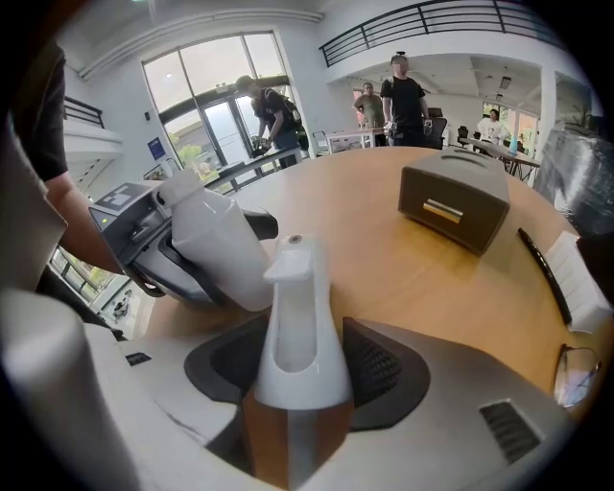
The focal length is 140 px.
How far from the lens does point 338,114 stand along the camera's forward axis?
14.630ft

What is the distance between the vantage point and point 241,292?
14.1cm

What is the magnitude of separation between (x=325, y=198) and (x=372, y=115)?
5432mm

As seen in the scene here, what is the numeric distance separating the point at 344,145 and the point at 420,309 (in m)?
6.07

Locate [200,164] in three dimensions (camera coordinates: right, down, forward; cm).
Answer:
(-326.5, -246.0, 351.2)

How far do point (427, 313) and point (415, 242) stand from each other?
0.329 ft

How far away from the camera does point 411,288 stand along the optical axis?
134 millimetres

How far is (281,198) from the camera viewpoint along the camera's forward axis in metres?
0.40

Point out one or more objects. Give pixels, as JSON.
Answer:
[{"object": "bottle", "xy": [216, 244]}]

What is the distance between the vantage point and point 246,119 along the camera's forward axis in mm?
3605

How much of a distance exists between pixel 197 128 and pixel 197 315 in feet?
17.83

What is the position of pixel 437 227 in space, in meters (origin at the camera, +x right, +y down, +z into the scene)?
(0.188, -0.024, 0.165)

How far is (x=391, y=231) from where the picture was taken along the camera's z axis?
0.20 meters

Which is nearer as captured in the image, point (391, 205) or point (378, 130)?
point (391, 205)

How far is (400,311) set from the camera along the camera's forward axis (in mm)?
121

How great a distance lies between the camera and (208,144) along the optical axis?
3.39 meters

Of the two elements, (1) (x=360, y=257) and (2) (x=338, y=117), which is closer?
(1) (x=360, y=257)

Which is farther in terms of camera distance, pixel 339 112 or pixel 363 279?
pixel 339 112
